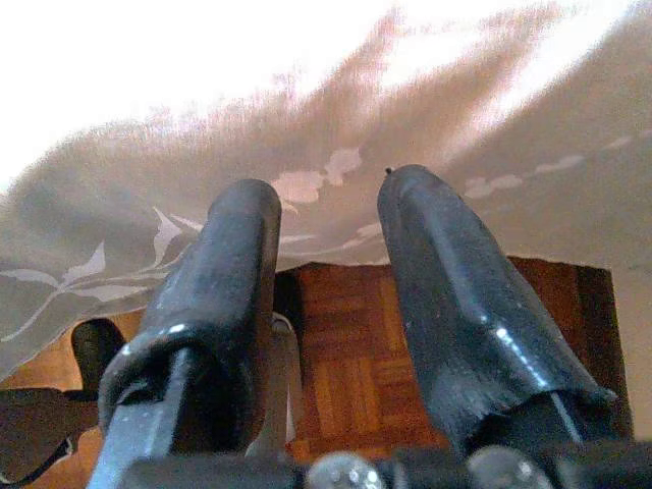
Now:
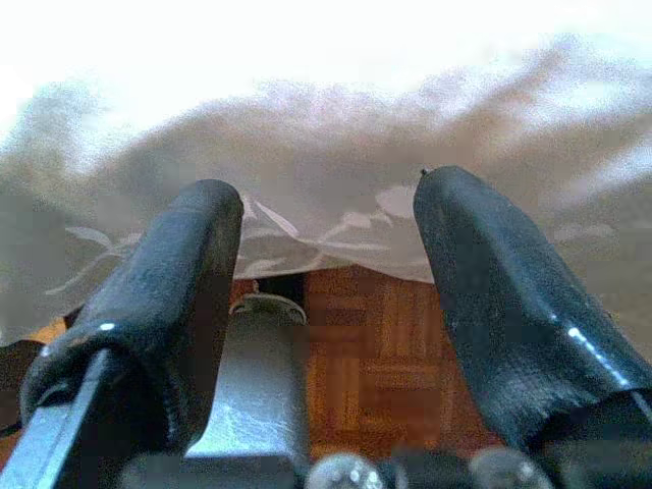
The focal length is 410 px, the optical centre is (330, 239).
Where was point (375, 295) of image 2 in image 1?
[373, 291]
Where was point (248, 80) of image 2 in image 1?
[105, 98]
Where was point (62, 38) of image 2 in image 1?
out of view
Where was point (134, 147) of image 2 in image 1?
[20, 181]
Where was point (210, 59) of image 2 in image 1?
[65, 83]
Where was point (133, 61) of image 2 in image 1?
out of view
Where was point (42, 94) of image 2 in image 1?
out of view
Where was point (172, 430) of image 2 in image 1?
on the gripper
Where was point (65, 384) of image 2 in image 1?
on the gripper
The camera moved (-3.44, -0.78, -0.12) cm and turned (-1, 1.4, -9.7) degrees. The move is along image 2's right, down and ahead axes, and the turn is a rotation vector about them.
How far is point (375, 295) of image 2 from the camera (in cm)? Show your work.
Same point in image 1: (373, 291)
Lens distortion: small
With the camera's turn undone = (373, 291) rotated by (1, -1.4, 9.7) degrees = (354, 289)
Shift in x = 354 - 375 = -21 px
Pixels from centre = 354 - 330 = 24 px
Depth = (focal length * move right - pixels from centre * move ahead) / shift = (410 * (-3.44) - 24 * (-0.12)) / (-21) = (-1410.4 - (-2.88)) / (-21) = -1407.52 / (-21) = 67.0 cm
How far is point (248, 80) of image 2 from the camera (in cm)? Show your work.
Same point in image 1: (105, 98)
Lens distortion: small
With the camera's turn undone = (105, 98) rotated by (1, -1.4, 9.7) degrees = (119, 50)
Shift in x = 119 - 248 = -129 px
Pixels from centre = 119 - 330 = -211 px
Depth = (focal length * move right - pixels from centre * move ahead) / shift = (410 * (-3.44) - (-211) * (-0.12)) / (-129) = (-1410.4 - 25.32) / (-129) = -1435.72 / (-129) = 11.1 cm
